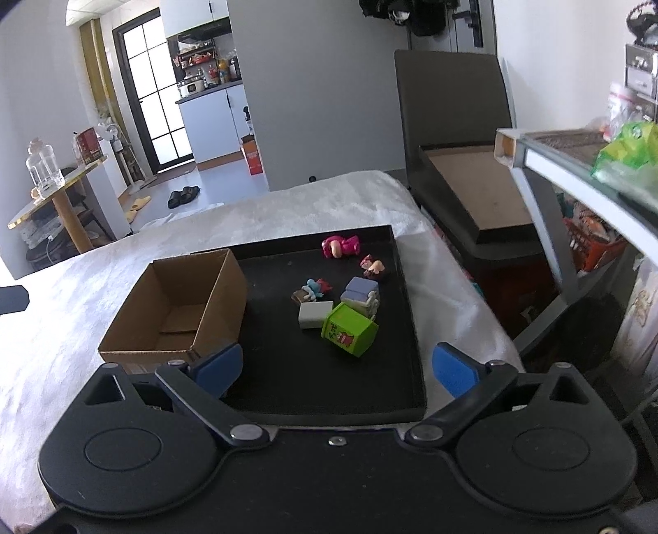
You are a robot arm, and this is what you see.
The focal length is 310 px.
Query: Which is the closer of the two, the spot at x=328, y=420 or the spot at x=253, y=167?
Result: The spot at x=328, y=420 is closer.
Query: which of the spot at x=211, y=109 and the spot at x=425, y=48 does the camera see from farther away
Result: The spot at x=211, y=109.
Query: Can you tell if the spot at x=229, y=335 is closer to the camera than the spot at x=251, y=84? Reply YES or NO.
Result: YES
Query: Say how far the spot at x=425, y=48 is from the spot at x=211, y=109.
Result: Roughly 6.3 ft in a straight line.
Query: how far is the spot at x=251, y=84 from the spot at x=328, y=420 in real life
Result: Around 5.1 ft.
